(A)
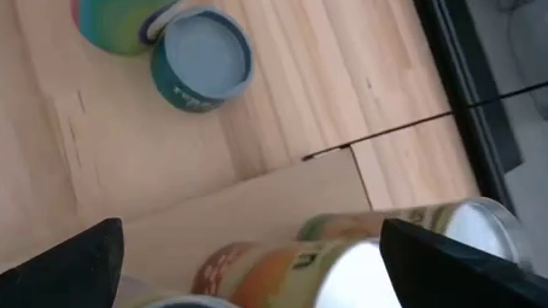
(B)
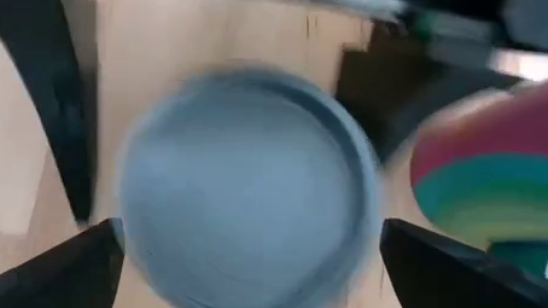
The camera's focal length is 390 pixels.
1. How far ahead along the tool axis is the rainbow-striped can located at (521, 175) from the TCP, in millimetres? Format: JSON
{"value_mm": 30}
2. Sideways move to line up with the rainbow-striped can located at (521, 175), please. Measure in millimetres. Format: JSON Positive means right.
{"right_mm": 94}
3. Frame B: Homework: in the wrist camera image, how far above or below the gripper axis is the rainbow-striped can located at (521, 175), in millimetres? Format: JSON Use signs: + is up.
{"up_mm": 5}
